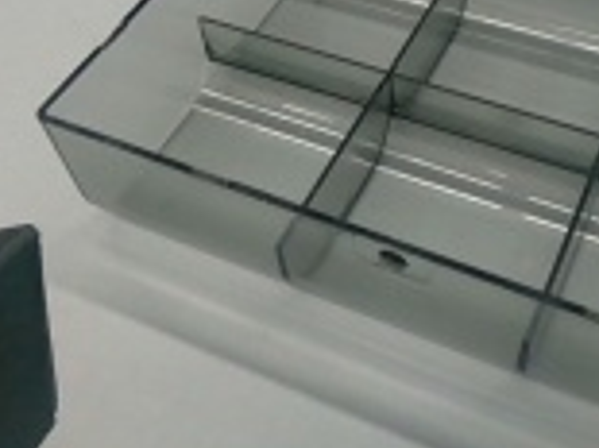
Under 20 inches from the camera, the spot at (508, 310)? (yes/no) Yes.
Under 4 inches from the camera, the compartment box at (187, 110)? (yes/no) No.
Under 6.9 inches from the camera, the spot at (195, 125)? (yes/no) No.
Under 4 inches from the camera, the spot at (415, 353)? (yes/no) No.
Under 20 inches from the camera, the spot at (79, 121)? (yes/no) Yes.
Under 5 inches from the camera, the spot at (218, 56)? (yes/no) No.
